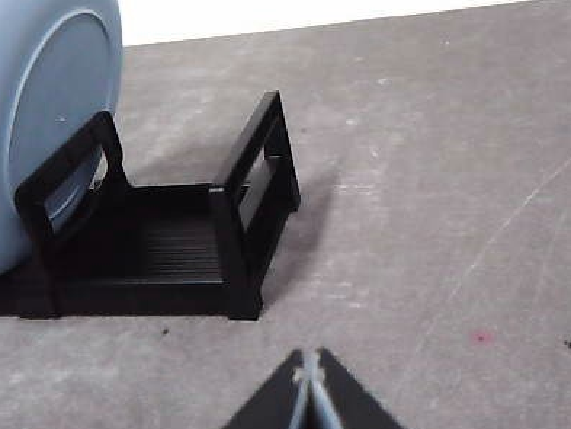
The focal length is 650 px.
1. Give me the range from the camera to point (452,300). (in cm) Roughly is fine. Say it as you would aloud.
Thirty-two centimetres
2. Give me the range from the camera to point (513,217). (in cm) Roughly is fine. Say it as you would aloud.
Thirty-seven centimetres
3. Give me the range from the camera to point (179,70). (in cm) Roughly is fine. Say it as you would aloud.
Seventy-one centimetres
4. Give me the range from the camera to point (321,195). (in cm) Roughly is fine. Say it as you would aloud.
Forty-three centimetres
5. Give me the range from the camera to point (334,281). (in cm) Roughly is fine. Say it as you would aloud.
Thirty-five centimetres
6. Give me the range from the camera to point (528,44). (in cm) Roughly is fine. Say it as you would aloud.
Sixty centimetres
